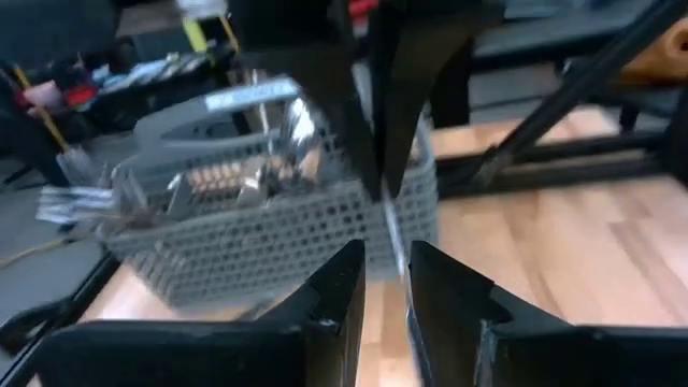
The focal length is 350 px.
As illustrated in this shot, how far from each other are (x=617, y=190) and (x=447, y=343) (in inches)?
16.74

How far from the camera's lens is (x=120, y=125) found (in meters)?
3.485

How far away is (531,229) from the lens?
37.5 centimetres

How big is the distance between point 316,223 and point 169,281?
0.173m

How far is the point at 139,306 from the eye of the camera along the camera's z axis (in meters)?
0.421

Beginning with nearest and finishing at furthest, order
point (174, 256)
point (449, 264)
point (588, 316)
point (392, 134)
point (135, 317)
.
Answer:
point (449, 264), point (392, 134), point (588, 316), point (174, 256), point (135, 317)

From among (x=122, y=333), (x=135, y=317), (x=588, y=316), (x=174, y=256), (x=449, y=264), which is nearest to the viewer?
(x=122, y=333)

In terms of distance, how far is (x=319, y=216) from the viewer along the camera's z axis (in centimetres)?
30.8

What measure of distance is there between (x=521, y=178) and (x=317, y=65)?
0.393m

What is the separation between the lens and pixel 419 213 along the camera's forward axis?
1.049ft

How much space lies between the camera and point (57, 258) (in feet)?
6.920

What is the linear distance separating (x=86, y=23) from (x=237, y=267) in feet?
0.950

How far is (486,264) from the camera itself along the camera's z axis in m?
0.354

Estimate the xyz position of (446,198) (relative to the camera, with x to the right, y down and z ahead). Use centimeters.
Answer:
(12.7, 0.2, 44.5)

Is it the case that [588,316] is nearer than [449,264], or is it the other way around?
[449,264]

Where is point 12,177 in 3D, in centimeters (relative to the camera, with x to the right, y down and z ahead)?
(-322.1, -18.3, 331.7)

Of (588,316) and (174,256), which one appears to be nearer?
(588,316)

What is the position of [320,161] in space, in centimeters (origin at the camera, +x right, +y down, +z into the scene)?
(-2.0, -2.7, 26.5)

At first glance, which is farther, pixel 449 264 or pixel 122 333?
pixel 449 264

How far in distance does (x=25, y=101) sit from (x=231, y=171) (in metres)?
2.134

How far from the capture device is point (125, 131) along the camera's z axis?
138.34 inches

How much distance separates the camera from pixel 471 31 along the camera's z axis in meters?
0.095

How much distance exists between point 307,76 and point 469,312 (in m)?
0.075
